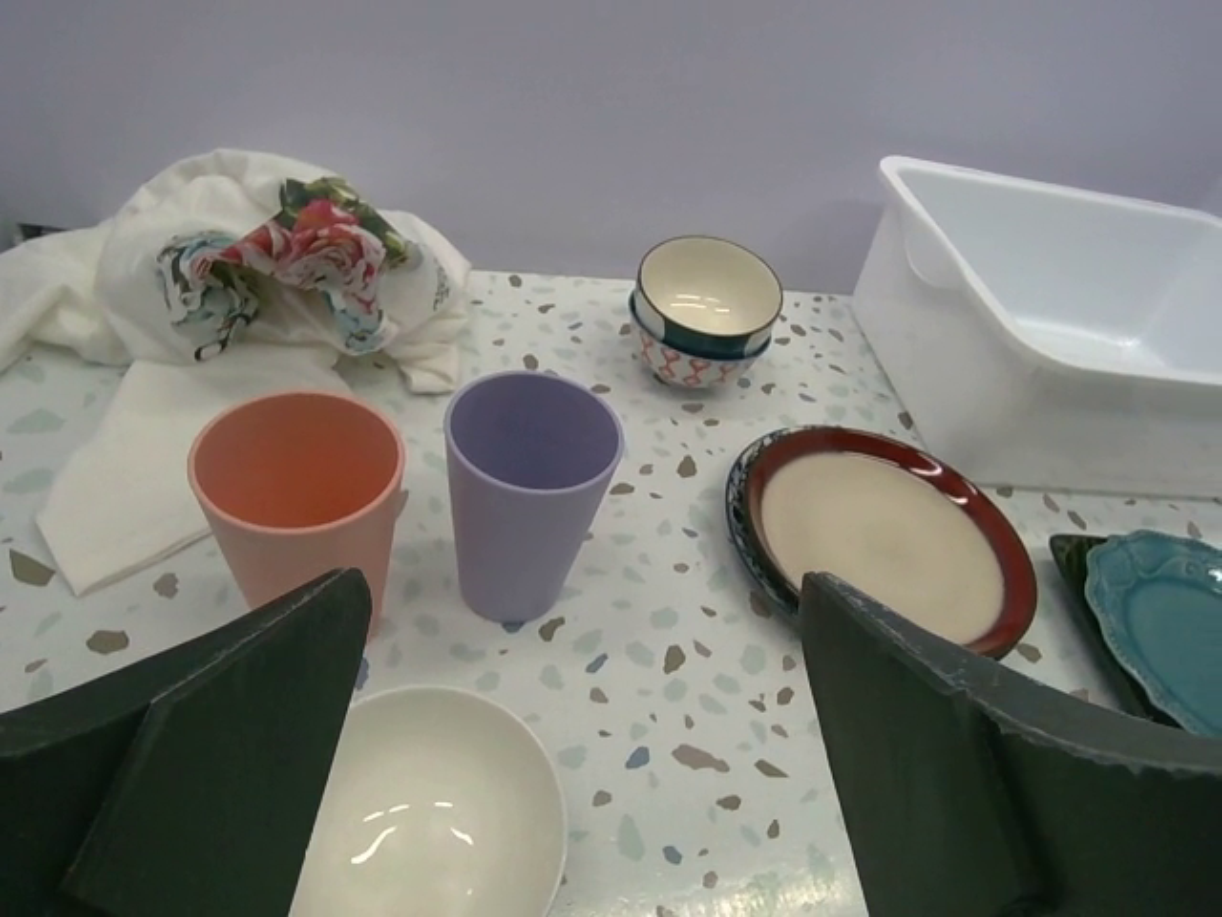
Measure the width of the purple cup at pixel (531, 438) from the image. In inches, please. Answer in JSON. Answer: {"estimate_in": 2.9}
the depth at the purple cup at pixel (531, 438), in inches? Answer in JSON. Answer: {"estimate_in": 16.0}
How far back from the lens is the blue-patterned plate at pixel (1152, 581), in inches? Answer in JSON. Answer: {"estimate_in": 21.0}
